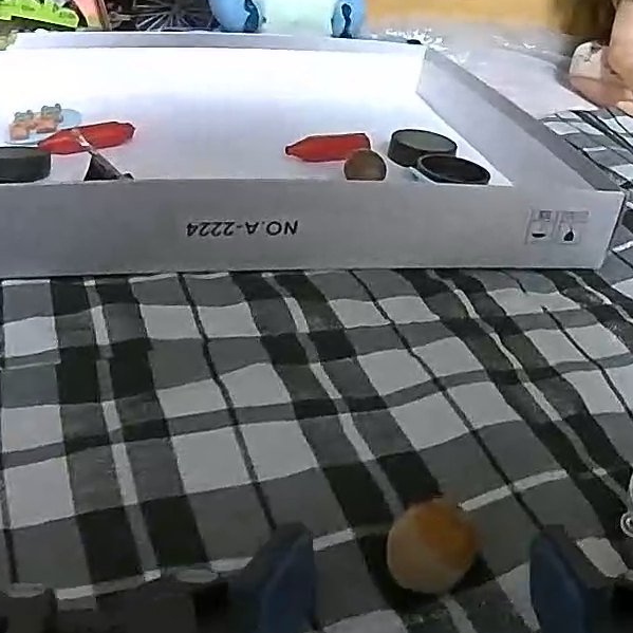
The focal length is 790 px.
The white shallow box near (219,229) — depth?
9.9 in

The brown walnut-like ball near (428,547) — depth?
6.5 in

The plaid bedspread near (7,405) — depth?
7.4 in

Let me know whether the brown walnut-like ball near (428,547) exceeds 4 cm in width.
no

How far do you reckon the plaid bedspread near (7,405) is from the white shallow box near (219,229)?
3.7 in

